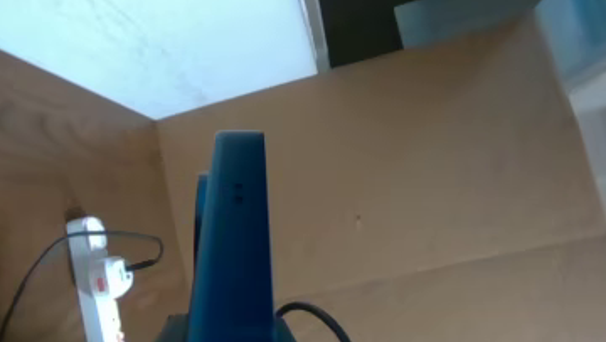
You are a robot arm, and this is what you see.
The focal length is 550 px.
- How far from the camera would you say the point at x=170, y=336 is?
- 3.2 inches.
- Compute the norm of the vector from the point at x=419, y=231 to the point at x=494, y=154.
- 7.6 inches.
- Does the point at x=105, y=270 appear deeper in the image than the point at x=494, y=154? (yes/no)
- No.
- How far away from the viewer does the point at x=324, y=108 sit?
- 42.7 inches.
